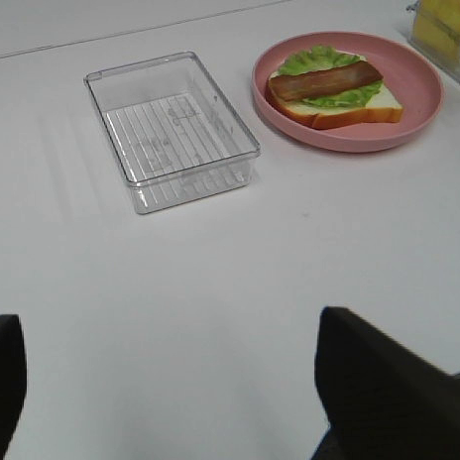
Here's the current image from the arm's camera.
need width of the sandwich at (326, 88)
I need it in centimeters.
13.1 cm
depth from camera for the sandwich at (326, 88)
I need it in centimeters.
55.0 cm
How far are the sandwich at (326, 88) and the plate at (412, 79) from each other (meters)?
0.117 m
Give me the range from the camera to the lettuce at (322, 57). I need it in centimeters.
59.8 cm
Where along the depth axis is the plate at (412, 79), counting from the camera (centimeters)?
58.1 cm
